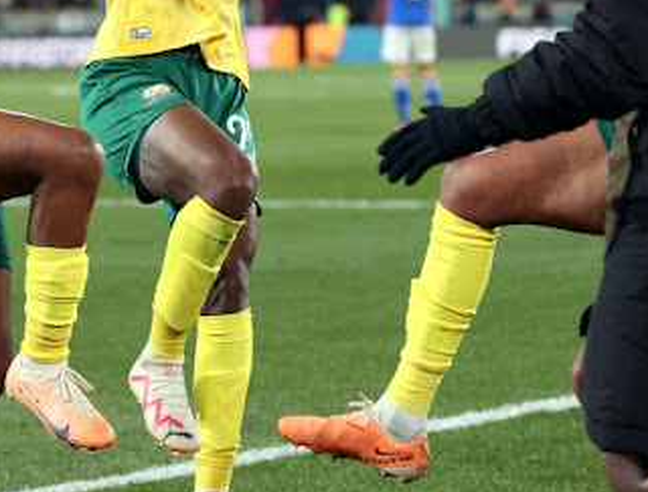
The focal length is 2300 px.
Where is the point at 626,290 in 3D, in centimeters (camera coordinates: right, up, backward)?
(53, -8, -403)

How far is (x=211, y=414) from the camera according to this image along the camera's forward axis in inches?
243

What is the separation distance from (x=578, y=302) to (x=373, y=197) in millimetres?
5598

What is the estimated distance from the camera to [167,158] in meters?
6.06

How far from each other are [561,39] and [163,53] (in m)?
2.65

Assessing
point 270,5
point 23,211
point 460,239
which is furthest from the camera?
point 270,5

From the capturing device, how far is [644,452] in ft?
13.2

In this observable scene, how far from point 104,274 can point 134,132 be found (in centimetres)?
589

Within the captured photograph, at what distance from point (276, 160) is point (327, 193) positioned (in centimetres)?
305

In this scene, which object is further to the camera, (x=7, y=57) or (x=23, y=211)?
(x=7, y=57)

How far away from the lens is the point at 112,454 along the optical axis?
7.22m

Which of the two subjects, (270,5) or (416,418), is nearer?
(416,418)

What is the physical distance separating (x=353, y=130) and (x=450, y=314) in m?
17.7

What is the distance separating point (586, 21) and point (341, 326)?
6122 millimetres

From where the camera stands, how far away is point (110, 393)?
835cm

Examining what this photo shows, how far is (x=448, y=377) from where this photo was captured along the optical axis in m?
8.46

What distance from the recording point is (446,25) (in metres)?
41.6

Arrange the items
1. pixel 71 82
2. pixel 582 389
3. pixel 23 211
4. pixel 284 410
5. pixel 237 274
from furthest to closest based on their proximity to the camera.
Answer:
pixel 71 82
pixel 23 211
pixel 284 410
pixel 237 274
pixel 582 389

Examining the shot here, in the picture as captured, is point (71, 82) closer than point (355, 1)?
Yes

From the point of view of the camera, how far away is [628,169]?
13.3ft

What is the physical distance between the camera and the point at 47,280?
5.53 m

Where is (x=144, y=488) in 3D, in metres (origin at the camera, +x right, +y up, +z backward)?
(-0.52, -0.70, -6.65)

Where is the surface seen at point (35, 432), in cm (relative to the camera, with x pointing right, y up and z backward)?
(-95, -61, -761)
